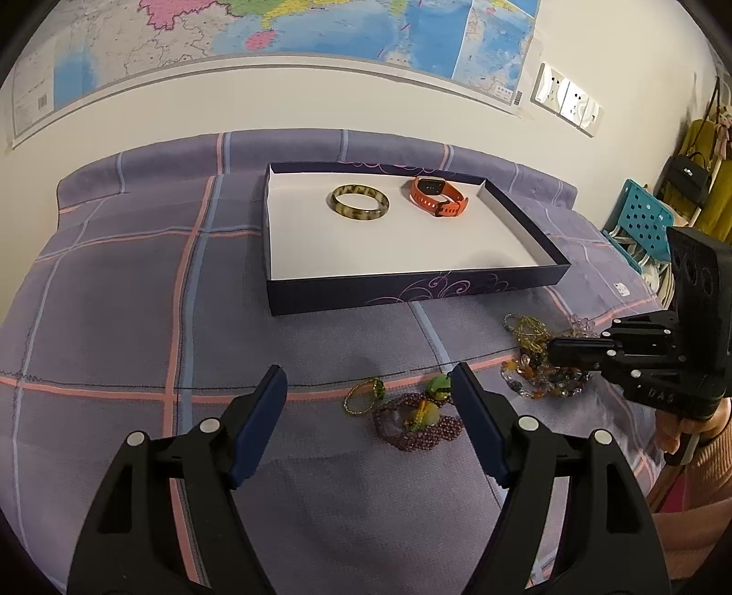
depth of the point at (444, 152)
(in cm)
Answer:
about 39.6 cm
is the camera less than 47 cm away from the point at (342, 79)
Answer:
yes
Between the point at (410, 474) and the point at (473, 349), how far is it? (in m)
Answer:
about 0.100 m
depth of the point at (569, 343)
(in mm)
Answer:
about 155 mm
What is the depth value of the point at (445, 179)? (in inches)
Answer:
about 13.5 in
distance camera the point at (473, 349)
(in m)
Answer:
about 0.189 m
